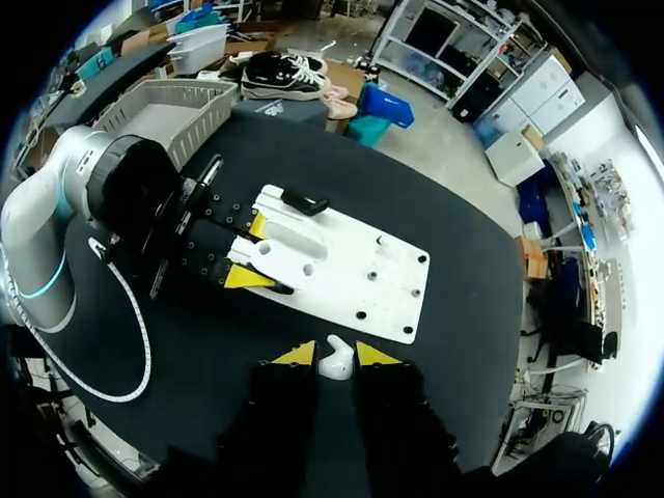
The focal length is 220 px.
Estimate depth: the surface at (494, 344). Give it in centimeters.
That's 36.5 cm.

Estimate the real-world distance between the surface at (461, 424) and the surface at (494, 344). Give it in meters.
~0.189 m

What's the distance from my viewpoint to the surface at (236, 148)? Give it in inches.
About 13.0 in.

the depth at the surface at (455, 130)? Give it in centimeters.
Approximately 199.9 cm.

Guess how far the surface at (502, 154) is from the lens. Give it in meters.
Roughly 1.755 m from the viewpoint.

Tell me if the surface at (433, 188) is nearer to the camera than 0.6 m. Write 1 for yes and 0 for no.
1

